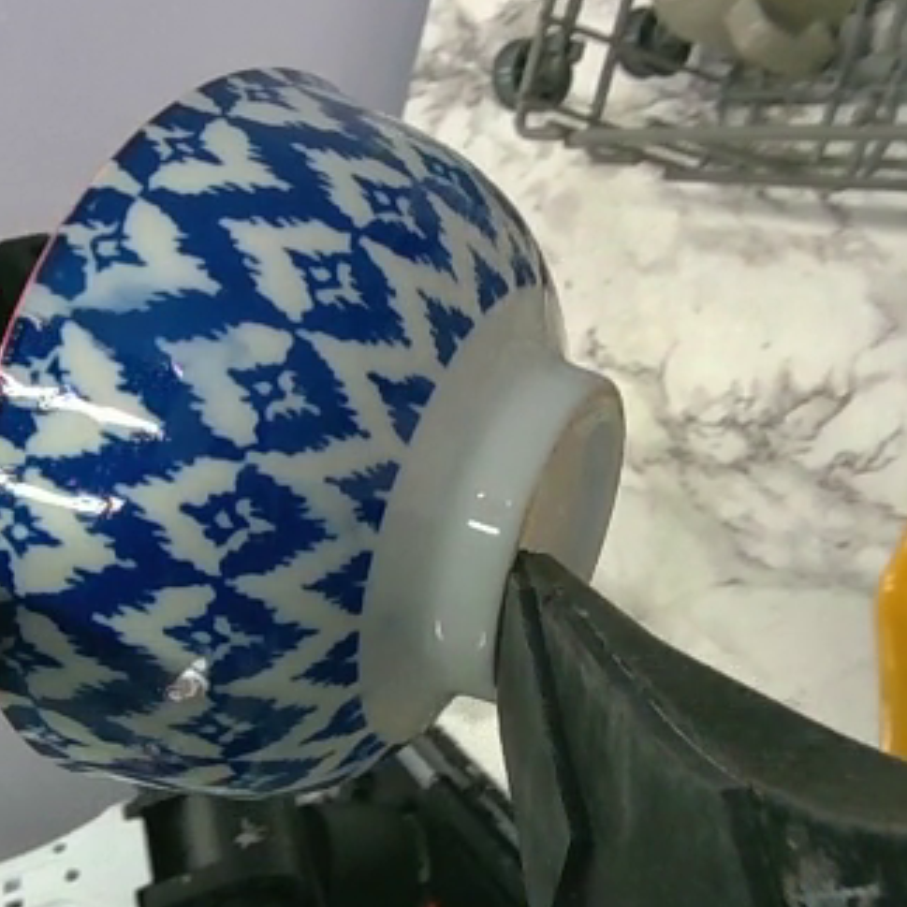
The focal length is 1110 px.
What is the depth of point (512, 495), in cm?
14.0
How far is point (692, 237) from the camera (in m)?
0.460
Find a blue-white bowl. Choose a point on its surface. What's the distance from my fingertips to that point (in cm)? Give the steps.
Where the fingertips would meet: at (260, 582), depth ≈ 14.9 cm
Blue-white bowl: at (285, 388), depth ≈ 12.7 cm
Ahead = object depth − fingertip depth = 12.7 − 14.9 = -2.2 cm
Right of the fingertips ≈ 0.4 cm
Down from the fingertips ≈ -2.5 cm
Total distance = √(ahead² + right² + down²) = √((-2.2)² + 0.4² + (-2.5)²) = 3.4 cm
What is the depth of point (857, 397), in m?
0.377
